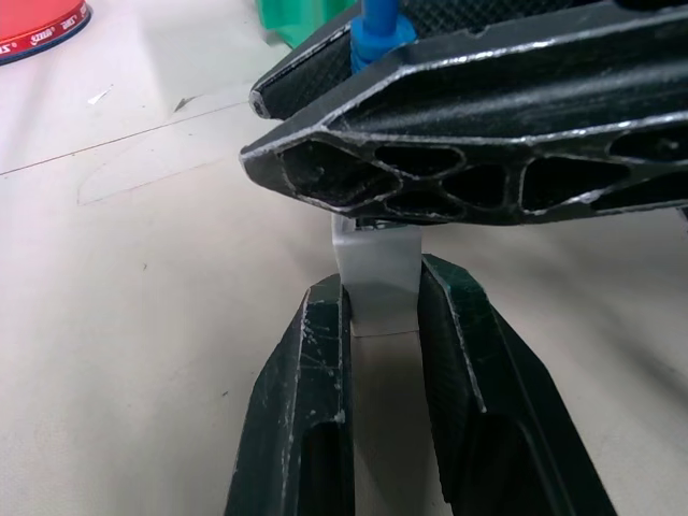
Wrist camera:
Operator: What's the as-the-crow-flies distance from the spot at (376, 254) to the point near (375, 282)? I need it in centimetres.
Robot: 0.8 cm
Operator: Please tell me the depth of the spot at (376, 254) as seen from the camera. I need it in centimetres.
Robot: 8.3 cm
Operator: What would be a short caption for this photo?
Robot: Robot grippers at work on a tabletop
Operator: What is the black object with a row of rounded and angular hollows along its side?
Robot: A gripper finger
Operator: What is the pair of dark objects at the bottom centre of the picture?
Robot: Gripper fingers
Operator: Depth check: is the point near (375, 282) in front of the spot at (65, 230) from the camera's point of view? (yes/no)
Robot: Yes
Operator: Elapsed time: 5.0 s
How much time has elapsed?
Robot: The elapsed time is 5.0 seconds.
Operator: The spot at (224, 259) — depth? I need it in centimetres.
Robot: 12.5 cm
